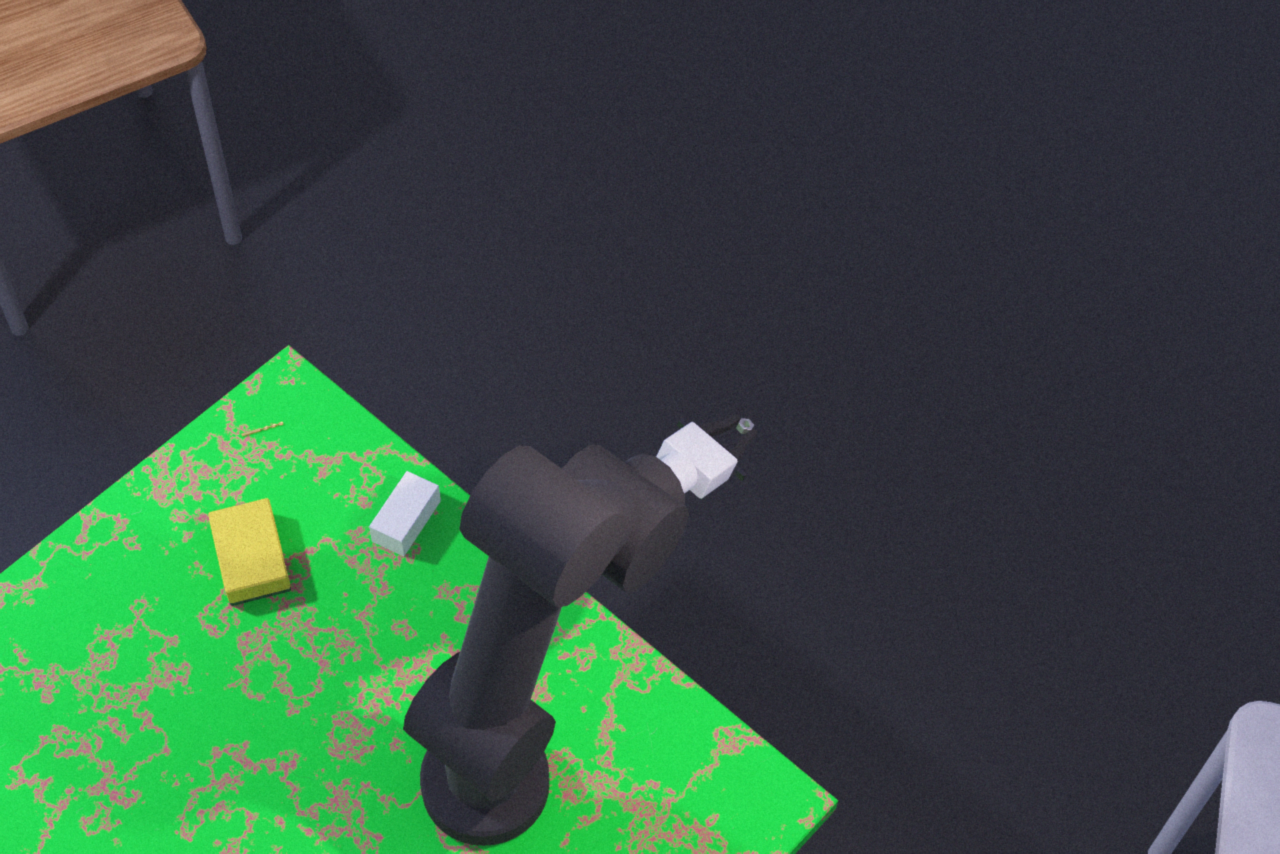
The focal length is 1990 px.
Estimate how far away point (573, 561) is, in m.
1.809
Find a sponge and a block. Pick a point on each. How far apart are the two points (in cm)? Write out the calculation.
Sponge: at (249, 552), depth ≈ 228.8 cm
Block: at (405, 513), depth ≈ 232.0 cm
Gap in the image plane ≈ 18.1 cm
Depth gap = 232.0 - 228.8 = 3.2 cm
Straight-line distance = sqrt(gap in the image plane^2 + depth gap^2) = sqrt(18.1^2 + 3.2^2) = 18.4 cm
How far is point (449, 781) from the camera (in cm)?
211.5
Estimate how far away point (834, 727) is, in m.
2.900
